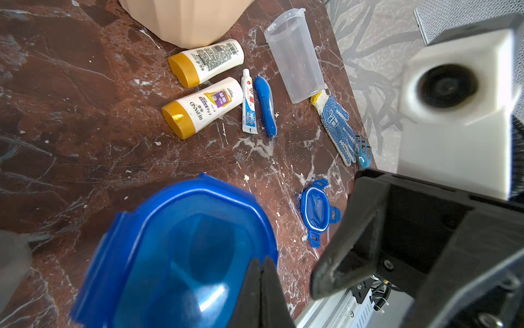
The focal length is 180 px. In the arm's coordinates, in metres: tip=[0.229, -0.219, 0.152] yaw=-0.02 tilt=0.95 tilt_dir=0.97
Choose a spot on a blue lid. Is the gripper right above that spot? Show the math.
Blue lid: at (321, 214)
Where the gripper would land: (179, 241)
Error right in the image ~ 0.270 m
Error up in the image ~ 0.030 m
Image right, in the arm's axes = (cos(yaw), sin(yaw)) = (cos(-0.02), sin(-0.02)) = (1.000, -0.020)
Image up, in the arm's axes = (-sin(yaw), cos(yaw)) = (0.020, 1.000)
Move = error right * image right + error up * image up = 0.270 * (1.000, -0.020) + 0.030 * (0.020, 1.000) = (0.271, 0.025) m
Target = tip + move = (0.229, -0.219) + (0.271, 0.025) = (0.500, -0.194) m
Length of the move = sqrt(0.271**2 + 0.025**2) = 0.272 m
Lined up (within 0.02 m)? 0.272 >= 0.02, so no
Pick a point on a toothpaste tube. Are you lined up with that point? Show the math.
Toothpaste tube: at (248, 105)
Where the gripper would land: (179, 241)
Error right in the image ~ 0.083 m
Error up in the image ~ 0.191 m
Image right, in the arm's axes = (cos(yaw), sin(yaw)) = (cos(-0.02), sin(-0.02)) = (1.000, -0.020)
Image up, in the arm's axes = (-sin(yaw), cos(yaw)) = (0.020, 1.000)
Move = error right * image right + error up * image up = 0.083 * (1.000, -0.020) + 0.191 * (0.020, 1.000) = (0.087, 0.189) m
Target = tip + move = (0.229, -0.219) + (0.087, 0.189) = (0.316, -0.030) m
Length of the move = sqrt(0.087**2 + 0.189**2) = 0.208 m
Lined up (within 0.02 m)? 0.208 >= 0.02, so no
